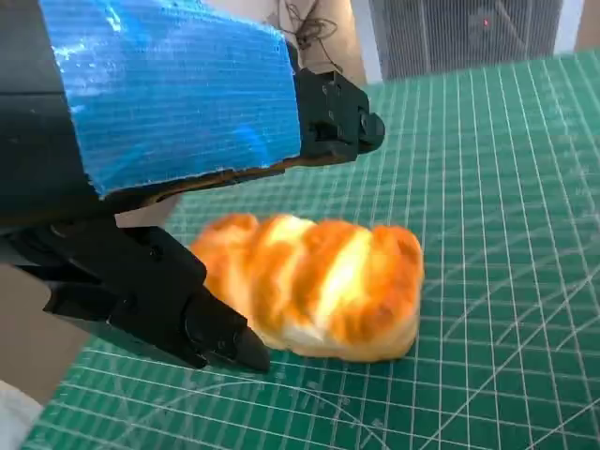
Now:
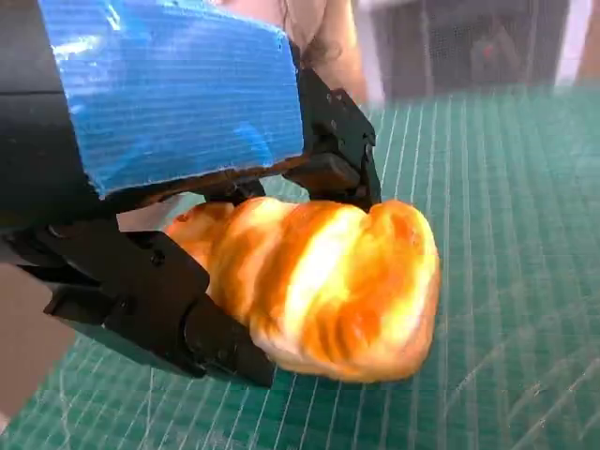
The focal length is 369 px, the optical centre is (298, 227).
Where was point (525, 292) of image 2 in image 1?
[514, 283]
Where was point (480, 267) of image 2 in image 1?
[472, 258]
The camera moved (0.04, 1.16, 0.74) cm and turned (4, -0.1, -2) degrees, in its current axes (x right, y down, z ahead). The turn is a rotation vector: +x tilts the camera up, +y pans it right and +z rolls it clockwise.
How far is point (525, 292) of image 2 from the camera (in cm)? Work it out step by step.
Same point in image 1: (514, 283)
Lens distortion: small
With the camera's turn undone = (514, 283) rotated by (-4, 0.1, 2) degrees = (515, 317)
Parallax in y = 317 − 292 = 25 px
Pixels from centre = 317 − 227 = 90 px
Depth = (focal length × move down − pixels from centre × move ahead) ÷ parallax = (369 × 1.16 − 90 × 0.74) ÷ 25 = (428.04 − 66.6) ÷ 25 = 361.44 ÷ 25 = 14.5 cm
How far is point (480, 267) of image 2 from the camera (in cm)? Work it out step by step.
Same point in image 1: (472, 258)
Lens distortion: small
With the camera's turn undone = (472, 258) rotated by (-4, 0.1, 2) degrees = (473, 290)
Parallax in y = 290 − 267 = 23 px
Pixels from centre = 290 − 227 = 63 px
Depth = (focal length × move down − pixels from centre × move ahead) ÷ parallax = (369 × 1.16 − 63 × 0.74) ÷ 23 = (428.04 − 46.62) ÷ 23 = 381.42 ÷ 23 = 16.6 cm
